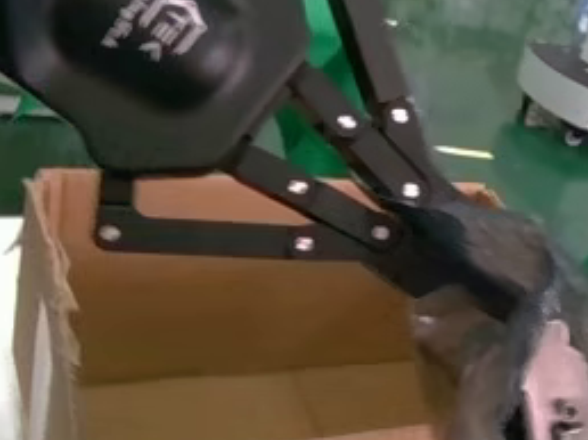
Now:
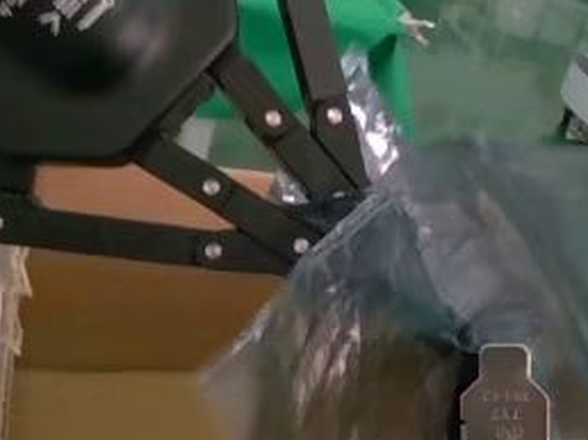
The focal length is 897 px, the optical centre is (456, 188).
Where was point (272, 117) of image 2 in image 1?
[346, 121]
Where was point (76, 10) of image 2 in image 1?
[174, 37]
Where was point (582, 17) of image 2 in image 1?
[530, 3]
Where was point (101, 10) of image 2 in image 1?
[195, 35]
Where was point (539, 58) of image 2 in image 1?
[490, 47]
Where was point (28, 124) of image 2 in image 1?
[134, 142]
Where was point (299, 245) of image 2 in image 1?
[380, 233]
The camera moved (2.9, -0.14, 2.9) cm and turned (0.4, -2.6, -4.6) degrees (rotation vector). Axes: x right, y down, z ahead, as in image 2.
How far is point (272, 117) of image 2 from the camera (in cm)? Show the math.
Same point in image 1: (346, 121)
Lens distortion: small
With the camera's turn undone = (346, 121) rotated by (-0.4, 2.6, 4.6) degrees = (393, 121)
Shift in x = 393 - 272 = 121 px
Pixels from centre = 393 - 456 = -63 px
Depth = (focal length × move right - pixels from centre × move ahead) / shift = (897 × 2.9 - (-63) × 2.9) / 121 = (2601.3 - (-182.7)) / 121 = 2784 / 121 = 23.0 cm
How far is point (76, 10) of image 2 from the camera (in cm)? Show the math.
Same point in image 1: (174, 37)
Lens distortion: small
With the camera's turn undone = (174, 37) rotated by (-0.4, 2.6, 4.6) degrees = (231, 25)
Shift in x = 231 - 76 = 155 px
Pixels from centre = 231 - 456 = -225 px
Depth = (focal length × move right - pixels from centre × move ahead) / shift = (897 × 2.9 - (-225) × 2.9) / 155 = (2601.3 - (-652.5)) / 155 = 3253.8 / 155 = 21.0 cm
